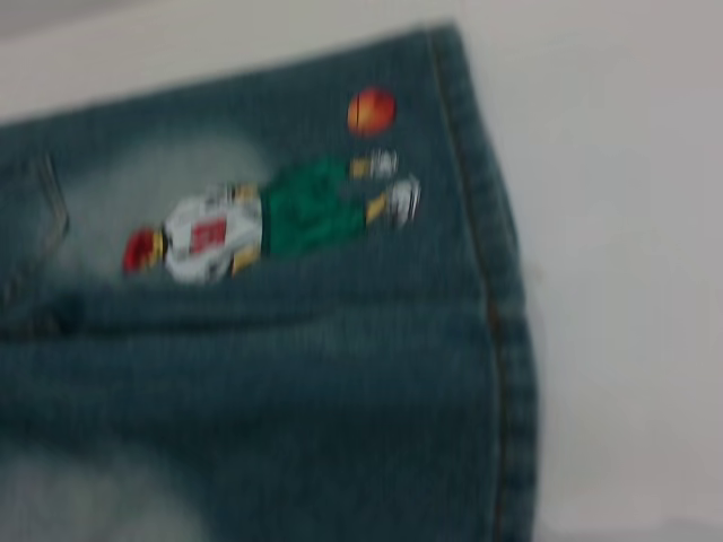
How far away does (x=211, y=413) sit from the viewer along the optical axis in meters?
0.30

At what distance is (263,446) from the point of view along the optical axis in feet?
0.95

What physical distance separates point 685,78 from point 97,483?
1.074ft

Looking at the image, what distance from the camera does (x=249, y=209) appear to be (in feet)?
1.20

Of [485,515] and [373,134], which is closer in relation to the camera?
[485,515]

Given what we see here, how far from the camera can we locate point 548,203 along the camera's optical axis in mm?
312

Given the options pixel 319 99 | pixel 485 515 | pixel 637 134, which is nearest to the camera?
pixel 485 515

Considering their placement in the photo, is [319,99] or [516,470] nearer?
[516,470]

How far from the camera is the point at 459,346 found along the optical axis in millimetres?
279

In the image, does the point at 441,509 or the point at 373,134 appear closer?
the point at 441,509

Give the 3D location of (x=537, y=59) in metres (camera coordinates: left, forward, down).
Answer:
(-0.087, 0.359, -0.111)

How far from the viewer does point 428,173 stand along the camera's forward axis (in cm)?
34.0

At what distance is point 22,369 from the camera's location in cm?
30.9

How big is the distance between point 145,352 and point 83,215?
0.14 m

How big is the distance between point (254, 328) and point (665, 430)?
171 millimetres

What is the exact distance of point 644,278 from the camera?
0.28 metres

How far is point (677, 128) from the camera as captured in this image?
31.1 centimetres

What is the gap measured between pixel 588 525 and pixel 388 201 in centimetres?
17.0

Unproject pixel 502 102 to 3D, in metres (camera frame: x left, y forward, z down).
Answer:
(-0.068, 0.351, -0.087)

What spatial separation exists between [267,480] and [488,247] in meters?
0.14

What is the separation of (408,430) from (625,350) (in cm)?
9.1

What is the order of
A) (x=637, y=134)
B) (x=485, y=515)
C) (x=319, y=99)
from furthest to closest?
(x=319, y=99)
(x=637, y=134)
(x=485, y=515)

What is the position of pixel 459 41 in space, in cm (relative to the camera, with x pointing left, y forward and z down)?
(-5.0, 37.9, -12.8)
